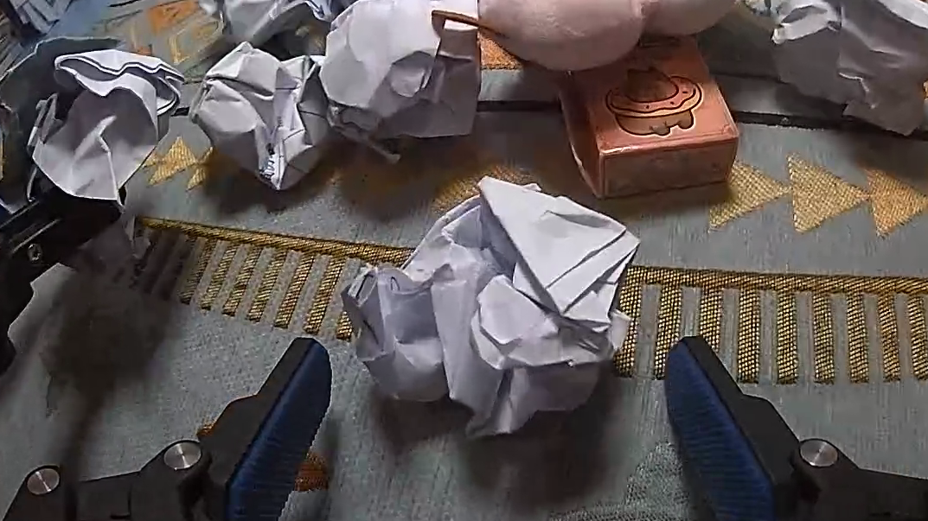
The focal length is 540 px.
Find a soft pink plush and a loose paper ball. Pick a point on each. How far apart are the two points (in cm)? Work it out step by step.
Soft pink plush: pixel (600, 8), depth ≈ 12.6 cm
Loose paper ball: pixel (498, 310), depth ≈ 9.0 cm
Difference in the image plane ≈ 7.3 cm
Depth difference = 12.6 − 9.0 = 3.6 cm
Distance = √(difference in the image plane² + depth difference²) = √(7.3² + 3.6²) = 8.1 cm
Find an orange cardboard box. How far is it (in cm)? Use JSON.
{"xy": [654, 128], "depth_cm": 13.7}
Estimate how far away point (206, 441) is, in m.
0.073
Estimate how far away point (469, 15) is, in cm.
14.4
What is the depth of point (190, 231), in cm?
17.2
